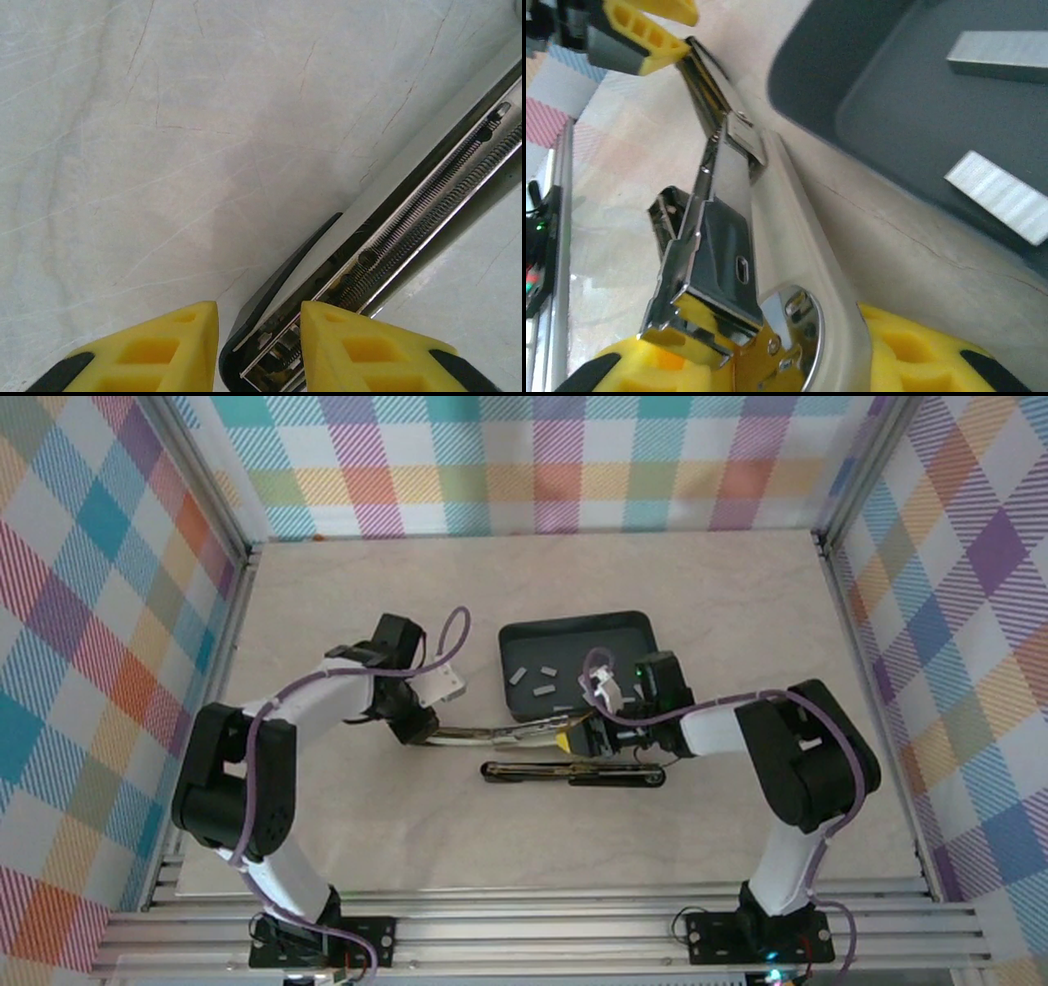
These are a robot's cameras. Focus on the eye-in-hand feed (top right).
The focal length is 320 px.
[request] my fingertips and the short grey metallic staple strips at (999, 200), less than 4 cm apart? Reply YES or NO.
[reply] NO
